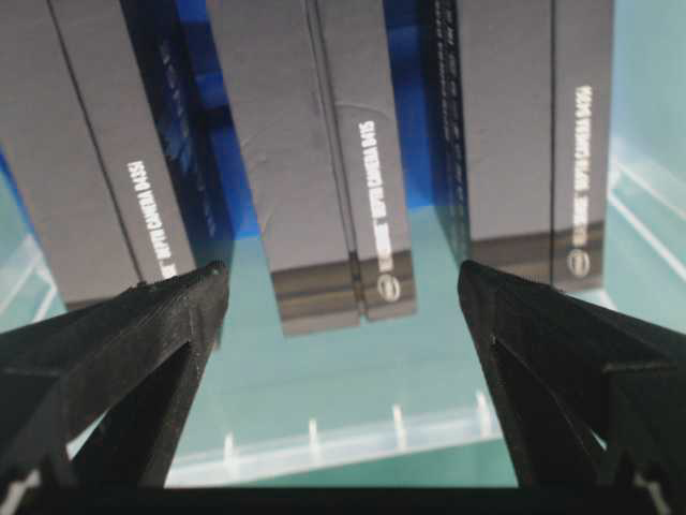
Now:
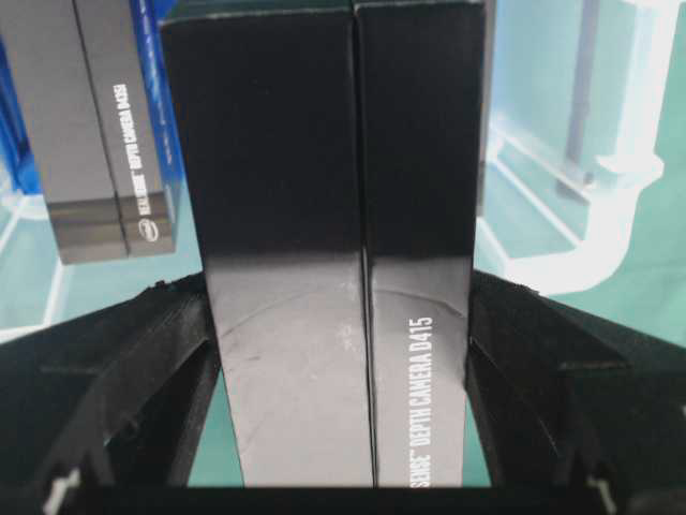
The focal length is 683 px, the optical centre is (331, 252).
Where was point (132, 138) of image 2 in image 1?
[157, 224]
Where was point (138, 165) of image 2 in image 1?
[167, 254]
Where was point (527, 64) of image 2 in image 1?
[650, 81]
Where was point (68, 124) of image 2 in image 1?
[79, 213]
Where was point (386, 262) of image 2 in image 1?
out of view
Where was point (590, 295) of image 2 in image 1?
out of view
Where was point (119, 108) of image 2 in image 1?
[137, 190]
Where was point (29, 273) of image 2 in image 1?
hidden
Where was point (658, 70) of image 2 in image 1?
out of view
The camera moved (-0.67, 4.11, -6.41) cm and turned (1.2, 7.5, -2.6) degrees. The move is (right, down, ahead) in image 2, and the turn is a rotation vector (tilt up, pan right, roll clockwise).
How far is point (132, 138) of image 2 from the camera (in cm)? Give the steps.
In image 1: (157, 224)
Lens distortion: small
Without the rotation = (157, 224) rotated by (-1.2, -7.5, 2.6) degrees = (59, 227)
Shift in y = 227 - 138 = 89 px
Pixels from centre = 227 - 252 = -25 px
Depth = (focal length * move down - pixels from centre * move ahead) / shift = (683 * 4.11 - (-25) * (-6.41)) / 89 = (2807.13 - 160.25) / 89 = 2646.88 / 89 = 29.7 cm
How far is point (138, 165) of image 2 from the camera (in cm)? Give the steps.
In image 1: (167, 254)
Lens distortion: small
Without the rotation = (167, 254) rotated by (-1.2, -7.5, 2.6) degrees = (69, 259)
Shift in y = 259 - 165 = 94 px
Pixels from centre = 259 - 252 = 7 px
Depth = (focal length * move down - pixels from centre * move ahead) / shift = (683 * 4.11 - 7 * (-6.41)) / 94 = (2807.13 - (-44.87)) / 94 = 2852 / 94 = 30.3 cm
